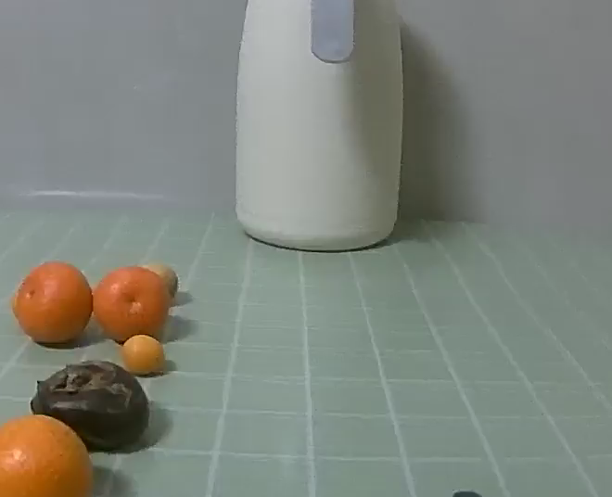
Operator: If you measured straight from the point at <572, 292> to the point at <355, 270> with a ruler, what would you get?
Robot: Approx. 16 cm
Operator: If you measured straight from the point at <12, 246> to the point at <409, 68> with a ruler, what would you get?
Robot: Approx. 38 cm
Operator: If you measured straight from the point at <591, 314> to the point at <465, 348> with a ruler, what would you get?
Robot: Approx. 12 cm
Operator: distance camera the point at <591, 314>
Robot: Approx. 44 cm
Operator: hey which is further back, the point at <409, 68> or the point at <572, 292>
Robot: The point at <409, 68>
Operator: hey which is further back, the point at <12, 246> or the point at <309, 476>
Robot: The point at <12, 246>
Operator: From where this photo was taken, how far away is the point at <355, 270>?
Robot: Approx. 49 cm
